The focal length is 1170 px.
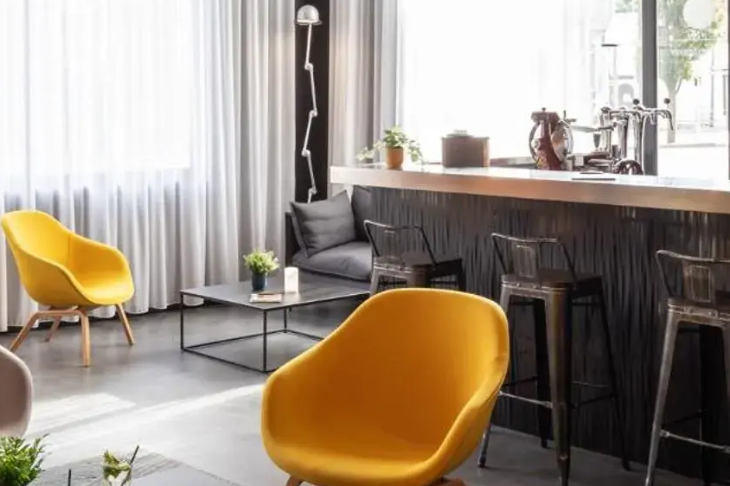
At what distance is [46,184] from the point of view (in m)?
7.28

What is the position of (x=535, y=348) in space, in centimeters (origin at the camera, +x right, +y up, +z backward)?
(72, -44, -506)

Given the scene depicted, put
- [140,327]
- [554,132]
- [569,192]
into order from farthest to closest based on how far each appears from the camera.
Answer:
1. [140,327]
2. [554,132]
3. [569,192]

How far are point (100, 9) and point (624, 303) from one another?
13.8 feet

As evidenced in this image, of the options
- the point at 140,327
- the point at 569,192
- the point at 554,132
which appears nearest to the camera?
the point at 569,192

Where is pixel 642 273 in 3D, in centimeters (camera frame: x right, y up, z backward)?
(109, -11, -468)

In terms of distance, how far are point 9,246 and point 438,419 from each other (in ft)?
12.8

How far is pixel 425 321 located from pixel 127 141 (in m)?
4.27

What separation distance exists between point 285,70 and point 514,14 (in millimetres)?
1713

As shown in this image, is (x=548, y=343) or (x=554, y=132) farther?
(x=554, y=132)

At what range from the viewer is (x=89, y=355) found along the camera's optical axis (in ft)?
21.3

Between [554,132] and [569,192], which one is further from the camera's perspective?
[554,132]

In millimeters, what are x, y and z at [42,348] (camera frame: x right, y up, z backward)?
(-1867, -610, -6731)

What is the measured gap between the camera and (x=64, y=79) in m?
7.27

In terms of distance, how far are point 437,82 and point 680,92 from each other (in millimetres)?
2007

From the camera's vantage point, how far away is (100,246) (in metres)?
6.89

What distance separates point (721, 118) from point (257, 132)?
3201 millimetres

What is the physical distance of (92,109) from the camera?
743 cm

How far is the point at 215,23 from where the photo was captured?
8042 mm

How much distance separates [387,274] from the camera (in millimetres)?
5303

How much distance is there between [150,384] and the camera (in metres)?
5.97

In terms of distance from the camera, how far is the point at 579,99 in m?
7.94
